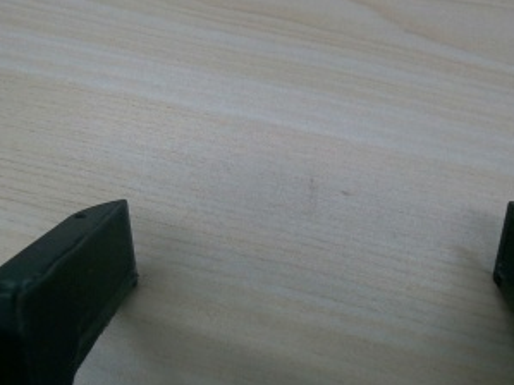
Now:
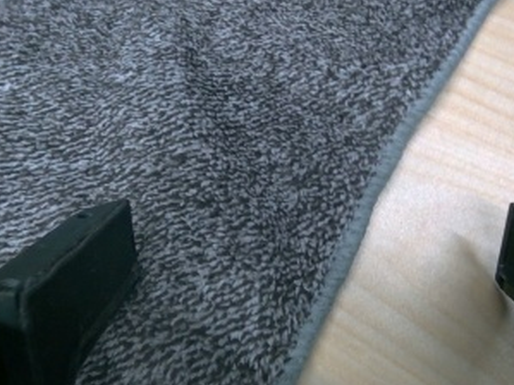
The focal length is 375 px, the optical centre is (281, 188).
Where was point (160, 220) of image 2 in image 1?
moved
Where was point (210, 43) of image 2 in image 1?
out of view
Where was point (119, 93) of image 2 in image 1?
out of view
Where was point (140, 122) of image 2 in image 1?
out of view
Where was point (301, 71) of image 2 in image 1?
out of view
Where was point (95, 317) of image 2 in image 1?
on the gripper
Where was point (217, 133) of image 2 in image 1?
out of view
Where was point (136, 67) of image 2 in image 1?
out of view
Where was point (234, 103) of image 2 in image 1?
out of view
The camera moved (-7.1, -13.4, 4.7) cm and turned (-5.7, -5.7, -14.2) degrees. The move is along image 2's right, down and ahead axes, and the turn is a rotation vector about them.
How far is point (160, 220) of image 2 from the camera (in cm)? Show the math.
Same point in image 1: it moved, so can't triangulate
Depth by eye ≈ 8.9 cm
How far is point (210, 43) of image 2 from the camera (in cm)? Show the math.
Same point in image 1: out of view, so can't triangulate
Depth by eye ≈ 11.3 cm
